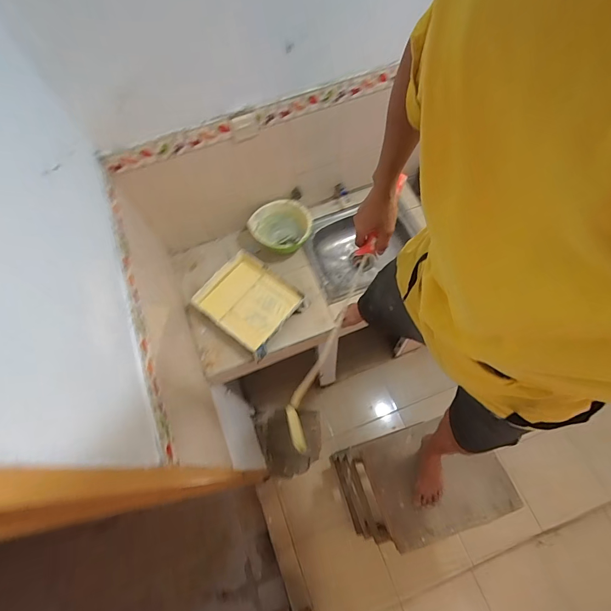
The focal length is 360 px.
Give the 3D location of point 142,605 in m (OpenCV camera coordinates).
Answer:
(-0.865, 1.591, 1.921)

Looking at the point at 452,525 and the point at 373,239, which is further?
the point at 452,525

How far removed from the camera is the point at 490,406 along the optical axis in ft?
2.092

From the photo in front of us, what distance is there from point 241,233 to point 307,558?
1.591 m

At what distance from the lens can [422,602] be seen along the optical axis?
5.772 ft

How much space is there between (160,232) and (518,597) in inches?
102.85

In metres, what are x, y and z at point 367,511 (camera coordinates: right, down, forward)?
(0.283, 0.937, 1.650)

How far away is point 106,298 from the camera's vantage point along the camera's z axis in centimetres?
89.0

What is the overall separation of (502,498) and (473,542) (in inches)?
38.05

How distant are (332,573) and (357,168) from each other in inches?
75.84

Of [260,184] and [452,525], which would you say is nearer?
[452,525]

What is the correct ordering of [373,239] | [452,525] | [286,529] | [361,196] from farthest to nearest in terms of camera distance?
[286,529], [361,196], [452,525], [373,239]

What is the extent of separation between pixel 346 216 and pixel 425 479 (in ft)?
3.513

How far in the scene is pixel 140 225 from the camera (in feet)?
4.188

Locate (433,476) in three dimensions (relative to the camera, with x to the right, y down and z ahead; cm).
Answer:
(40.5, 54.1, 114.7)

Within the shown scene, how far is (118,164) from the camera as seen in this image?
41.50 inches

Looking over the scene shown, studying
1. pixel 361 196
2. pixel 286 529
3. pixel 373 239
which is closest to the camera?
pixel 373 239

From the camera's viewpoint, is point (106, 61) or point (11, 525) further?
point (106, 61)

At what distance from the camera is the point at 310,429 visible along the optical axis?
6.305 feet

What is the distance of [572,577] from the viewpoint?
197.2 cm

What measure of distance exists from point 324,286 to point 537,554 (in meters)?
2.056

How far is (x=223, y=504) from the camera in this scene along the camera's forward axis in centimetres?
196.3

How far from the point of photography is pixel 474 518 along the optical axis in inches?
44.36
